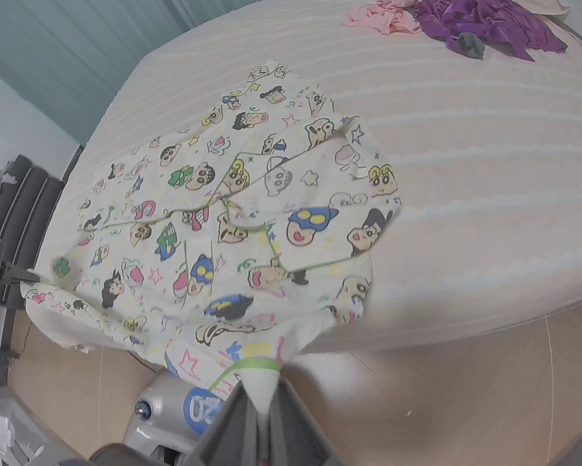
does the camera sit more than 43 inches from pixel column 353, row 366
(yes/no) no
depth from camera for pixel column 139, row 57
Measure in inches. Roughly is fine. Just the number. 50
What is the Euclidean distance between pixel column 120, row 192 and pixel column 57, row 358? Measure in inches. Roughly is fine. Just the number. 49
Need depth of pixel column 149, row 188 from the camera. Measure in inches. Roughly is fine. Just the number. 14
